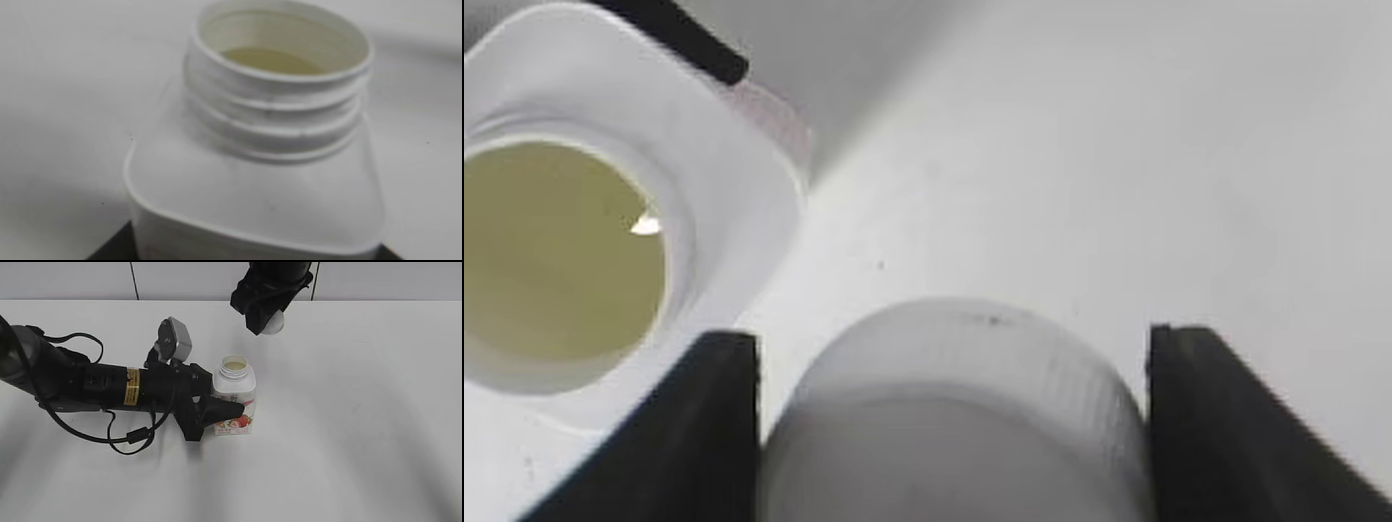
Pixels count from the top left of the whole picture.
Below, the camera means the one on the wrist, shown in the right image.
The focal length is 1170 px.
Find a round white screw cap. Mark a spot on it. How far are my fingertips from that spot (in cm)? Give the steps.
Where the fingertips would meet: pixel (957, 417), depth ≈ 12.1 cm
Round white screw cap: pixel (957, 499), depth ≈ 10.7 cm
Ahead = object depth - fingertip depth = 10.7 - 12.1 = -1.4 cm
Right of the fingertips ≈ 0.0 cm
Down from the fingertips ≈ 0.5 cm
Total distance = √(ahead² + right² + down²) = √((-1.4)² + 0.0² + 0.5²) = 1.5 cm
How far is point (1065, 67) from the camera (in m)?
0.271
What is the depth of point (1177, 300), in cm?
28.1
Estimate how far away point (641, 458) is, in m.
0.092
